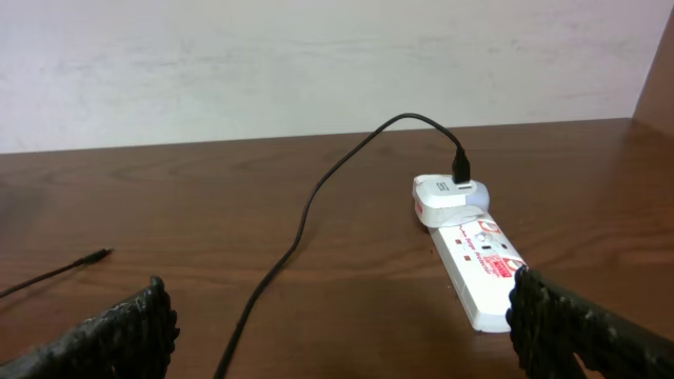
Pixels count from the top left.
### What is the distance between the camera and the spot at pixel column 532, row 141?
Depth: 55.7 centimetres.

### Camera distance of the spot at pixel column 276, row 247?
Roughly 36.4 centimetres from the viewpoint.

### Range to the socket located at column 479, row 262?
Around 29.6 centimetres.

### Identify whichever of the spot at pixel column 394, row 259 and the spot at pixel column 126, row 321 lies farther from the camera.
Farther: the spot at pixel column 394, row 259

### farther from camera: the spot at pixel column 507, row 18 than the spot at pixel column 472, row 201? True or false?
True

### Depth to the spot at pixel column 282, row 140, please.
Looks like 60.5 centimetres.

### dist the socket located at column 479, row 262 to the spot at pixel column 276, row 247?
Around 20.0 centimetres.

